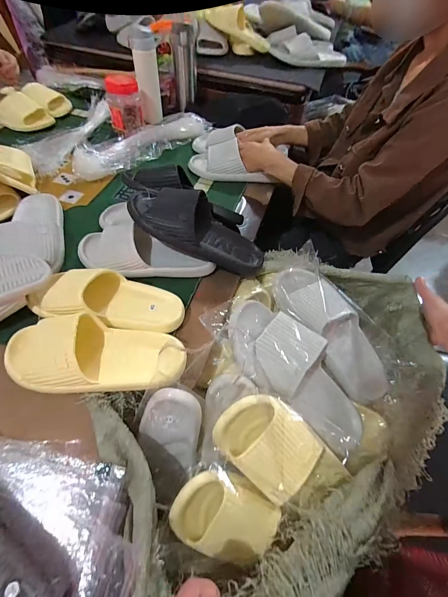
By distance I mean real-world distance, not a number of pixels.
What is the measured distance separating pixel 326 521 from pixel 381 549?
0.207 ft

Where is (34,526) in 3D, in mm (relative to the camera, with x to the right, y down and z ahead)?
(-214, 258, 339)

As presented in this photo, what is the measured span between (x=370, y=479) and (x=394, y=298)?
352 millimetres

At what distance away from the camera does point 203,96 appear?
1.006 meters

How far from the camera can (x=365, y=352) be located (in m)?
0.547

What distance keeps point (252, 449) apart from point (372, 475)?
15.4cm

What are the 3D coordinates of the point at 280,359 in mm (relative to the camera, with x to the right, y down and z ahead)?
(86, 94, 463)

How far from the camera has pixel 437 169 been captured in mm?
635

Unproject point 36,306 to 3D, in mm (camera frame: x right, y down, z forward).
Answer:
(-311, 14, 498)

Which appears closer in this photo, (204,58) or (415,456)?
(415,456)

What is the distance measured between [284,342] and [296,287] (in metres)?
0.125

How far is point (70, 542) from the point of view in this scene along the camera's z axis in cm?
34.3

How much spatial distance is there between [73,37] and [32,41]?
1.792 ft

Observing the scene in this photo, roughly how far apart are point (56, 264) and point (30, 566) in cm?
43.5

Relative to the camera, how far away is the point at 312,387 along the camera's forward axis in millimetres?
503

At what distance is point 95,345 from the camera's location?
45.1 centimetres

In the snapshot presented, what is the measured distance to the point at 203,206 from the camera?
57.6cm

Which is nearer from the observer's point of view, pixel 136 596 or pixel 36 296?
pixel 136 596

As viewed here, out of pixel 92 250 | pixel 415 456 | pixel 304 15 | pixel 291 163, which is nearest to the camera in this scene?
pixel 415 456

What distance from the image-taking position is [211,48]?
3.479ft

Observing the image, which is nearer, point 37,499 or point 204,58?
point 37,499

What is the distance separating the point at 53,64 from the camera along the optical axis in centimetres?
108.1

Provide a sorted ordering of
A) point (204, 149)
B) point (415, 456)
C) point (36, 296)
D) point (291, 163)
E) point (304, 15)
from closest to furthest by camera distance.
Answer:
point (415, 456), point (36, 296), point (291, 163), point (204, 149), point (304, 15)
